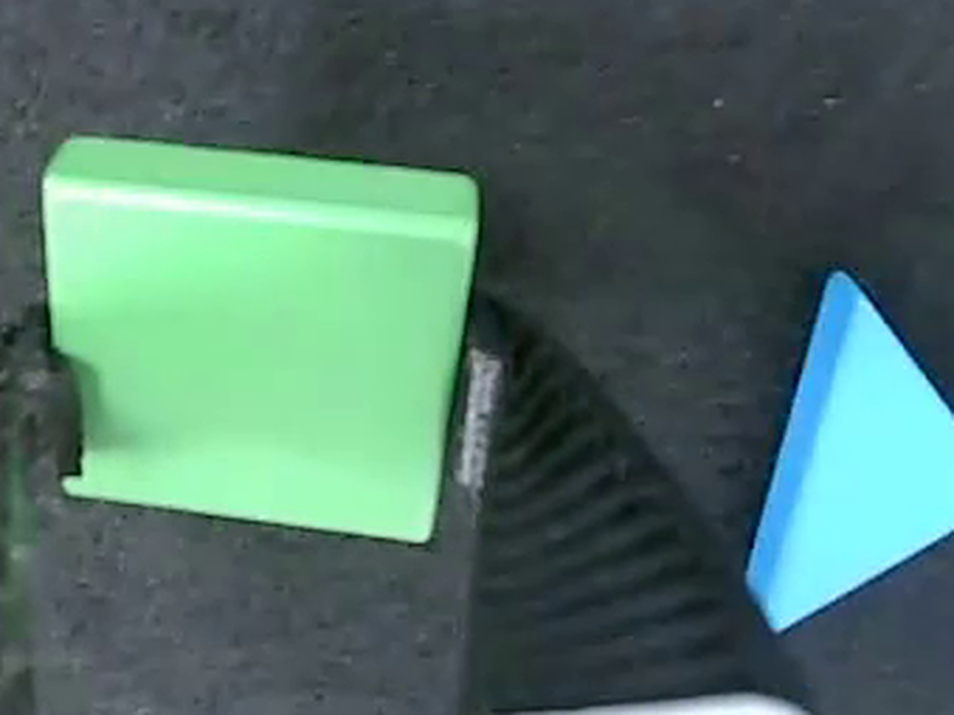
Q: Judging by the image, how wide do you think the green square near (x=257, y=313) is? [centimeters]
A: 3.9 cm
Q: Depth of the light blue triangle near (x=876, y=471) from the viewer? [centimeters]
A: 14.9 cm
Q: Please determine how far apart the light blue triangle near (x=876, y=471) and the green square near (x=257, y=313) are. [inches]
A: 3.1 in
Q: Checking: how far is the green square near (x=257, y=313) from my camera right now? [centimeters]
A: 11.9 cm
